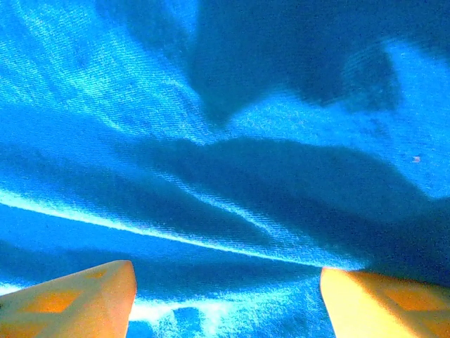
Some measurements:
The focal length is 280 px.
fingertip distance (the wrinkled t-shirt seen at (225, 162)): 3.9 cm
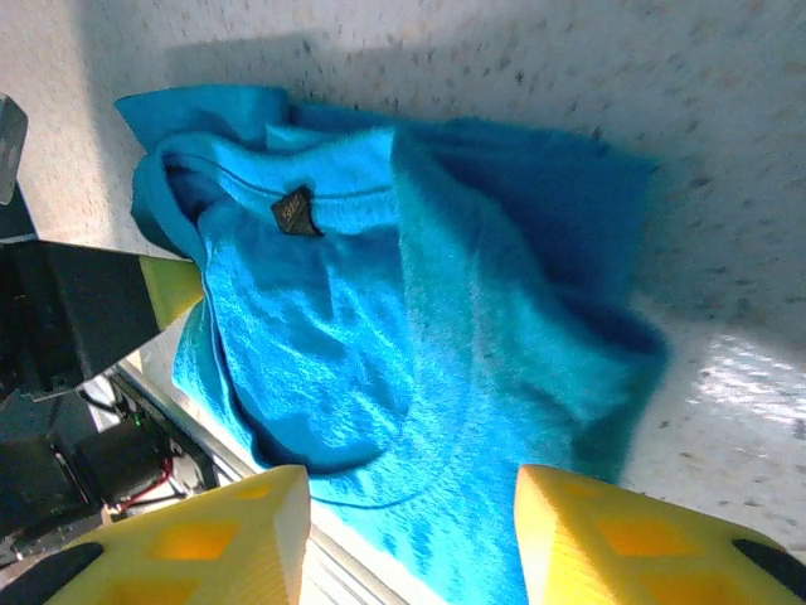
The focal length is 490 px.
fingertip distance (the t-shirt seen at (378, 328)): 5.7 cm
